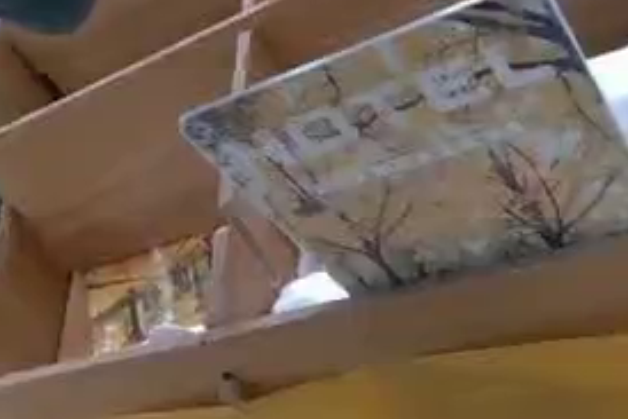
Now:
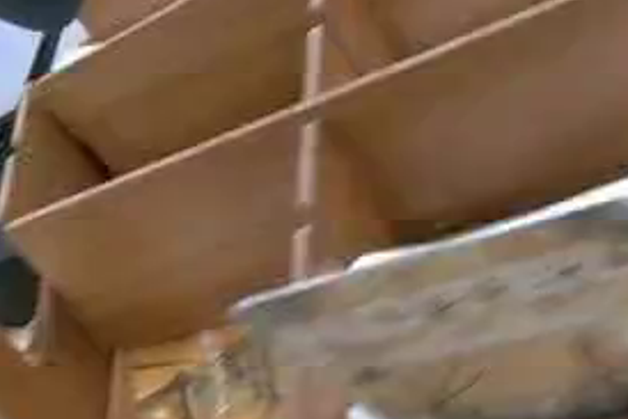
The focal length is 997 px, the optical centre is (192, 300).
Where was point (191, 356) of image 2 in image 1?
[142, 273]
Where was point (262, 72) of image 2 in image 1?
[207, 2]
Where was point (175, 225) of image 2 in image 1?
[124, 139]
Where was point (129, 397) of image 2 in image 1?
[83, 314]
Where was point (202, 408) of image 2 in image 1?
[150, 320]
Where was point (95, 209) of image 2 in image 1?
[49, 125]
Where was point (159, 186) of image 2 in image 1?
[108, 99]
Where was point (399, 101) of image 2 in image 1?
[327, 8]
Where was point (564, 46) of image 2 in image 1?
out of view
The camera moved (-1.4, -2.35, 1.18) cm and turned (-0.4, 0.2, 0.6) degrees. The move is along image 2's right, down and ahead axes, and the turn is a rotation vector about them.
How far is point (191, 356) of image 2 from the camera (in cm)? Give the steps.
Match in image 1: (142, 273)
Lens distortion: small
Corrected for the turn = (142, 273) rotated by (0.4, -0.2, -0.6) degrees = (138, 267)
Parallax in y = 267 - 356 = -89 px
Pixels from centre = 267 - 300 = -33 px
Depth = (focal length * move down - pixels from centre * move ahead) / parallax = (997 * (-2.35) - (-33) * 1.18) / (-89) = (-2342.95 - (-38.94)) / (-89) = -2304.01 / (-89) = 25.9 cm
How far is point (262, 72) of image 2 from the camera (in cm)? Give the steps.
Match in image 1: (207, 2)
Lens distortion: small
Corrected for the turn = (207, 2) rotated by (0.4, -0.2, -0.6) degrees = (200, -6)
Parallax in y = -6 - 72 = -78 px
Pixels from centre = -6 - 300 = -306 px
Depth = (focal length * move down - pixels from centre * move ahead) / parallax = (997 * (-2.35) - (-306) * 1.18) / (-78) = (-2342.95 - (-361.08)) / (-78) = -1981.87 / (-78) = 25.4 cm
